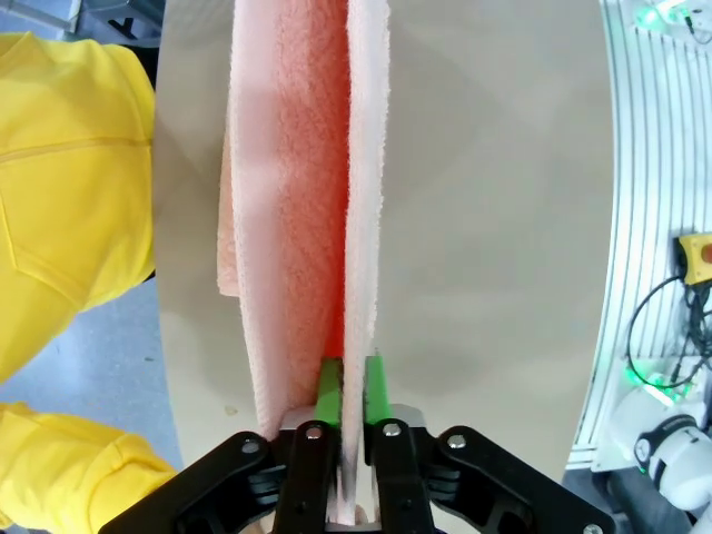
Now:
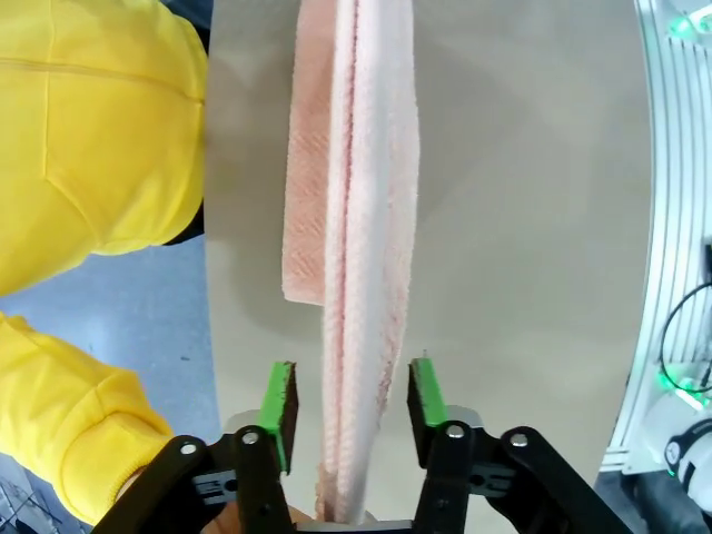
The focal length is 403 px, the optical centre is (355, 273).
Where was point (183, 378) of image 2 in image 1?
[147, 380]
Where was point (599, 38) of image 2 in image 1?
[559, 25]
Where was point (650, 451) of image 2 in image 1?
[619, 448]
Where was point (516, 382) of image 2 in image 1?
[473, 380]
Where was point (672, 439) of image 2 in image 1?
[642, 436]
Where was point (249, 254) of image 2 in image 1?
[196, 251]
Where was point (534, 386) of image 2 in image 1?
[492, 384]
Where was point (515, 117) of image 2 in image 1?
[468, 106]
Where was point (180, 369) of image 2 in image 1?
[144, 371]
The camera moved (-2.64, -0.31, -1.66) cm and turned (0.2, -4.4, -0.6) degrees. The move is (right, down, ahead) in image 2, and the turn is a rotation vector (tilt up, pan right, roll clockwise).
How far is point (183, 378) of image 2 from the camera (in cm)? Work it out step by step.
Same point in image 1: (147, 380)
Lens distortion: too large to triangulate
Depth by eye ~ 163.5 cm
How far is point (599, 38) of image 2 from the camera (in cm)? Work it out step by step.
Same point in image 1: (559, 25)
Lens distortion: too large to triangulate
Depth by eye ~ 38.9 cm
